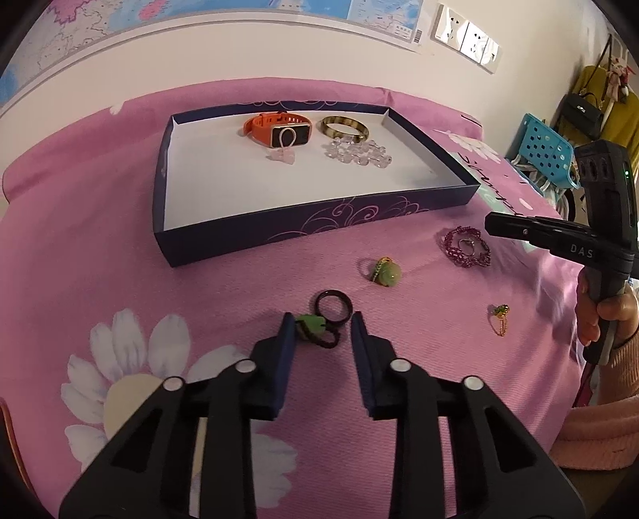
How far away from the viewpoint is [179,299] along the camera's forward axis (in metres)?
0.12

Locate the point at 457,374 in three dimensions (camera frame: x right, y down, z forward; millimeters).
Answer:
(85, 73, 124)

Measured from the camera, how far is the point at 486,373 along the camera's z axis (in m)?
0.12

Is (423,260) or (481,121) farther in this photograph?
(481,121)

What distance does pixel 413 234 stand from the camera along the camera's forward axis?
0.19 m

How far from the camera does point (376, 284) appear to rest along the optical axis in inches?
6.08

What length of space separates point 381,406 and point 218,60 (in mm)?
388

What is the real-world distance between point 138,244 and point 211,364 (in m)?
0.10

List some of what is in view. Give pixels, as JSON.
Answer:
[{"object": "blue perforated basket", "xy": [547, 152]}, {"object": "pink ring", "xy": [284, 154]}, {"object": "black cord", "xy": [312, 327]}, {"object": "black ring", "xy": [334, 306]}, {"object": "purple bead bracelet", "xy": [465, 248]}, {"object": "green-stone ring", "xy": [385, 274]}]

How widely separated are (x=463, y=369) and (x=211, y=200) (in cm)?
21.3

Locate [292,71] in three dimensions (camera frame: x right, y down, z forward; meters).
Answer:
(-0.043, -0.277, 0.287)

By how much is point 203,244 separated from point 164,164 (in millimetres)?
92

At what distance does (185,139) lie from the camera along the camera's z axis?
214mm

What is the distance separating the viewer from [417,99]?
1.271ft

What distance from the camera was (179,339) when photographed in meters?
0.11

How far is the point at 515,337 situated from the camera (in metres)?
0.15

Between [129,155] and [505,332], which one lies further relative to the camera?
[129,155]

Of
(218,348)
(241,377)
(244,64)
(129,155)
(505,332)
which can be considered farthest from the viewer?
(244,64)
